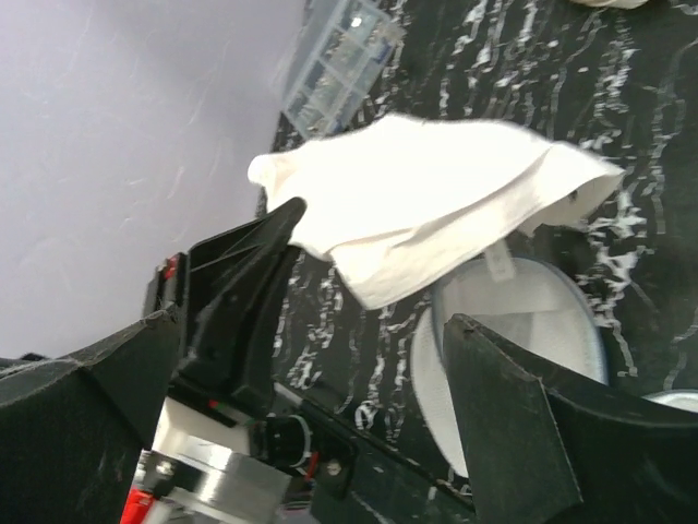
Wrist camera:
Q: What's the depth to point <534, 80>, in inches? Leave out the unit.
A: 18.7
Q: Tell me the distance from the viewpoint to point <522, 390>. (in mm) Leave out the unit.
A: 90
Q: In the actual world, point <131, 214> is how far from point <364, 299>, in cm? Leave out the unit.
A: 60.1
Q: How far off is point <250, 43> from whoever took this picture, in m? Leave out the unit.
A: 0.825
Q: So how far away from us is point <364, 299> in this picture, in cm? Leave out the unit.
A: 25.7
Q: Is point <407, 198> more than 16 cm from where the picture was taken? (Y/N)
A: Y.
